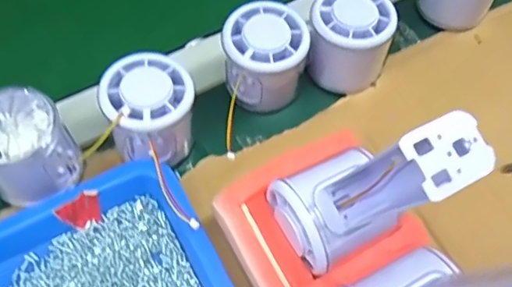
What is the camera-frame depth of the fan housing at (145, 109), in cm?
34.8
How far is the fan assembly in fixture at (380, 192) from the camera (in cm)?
25.3
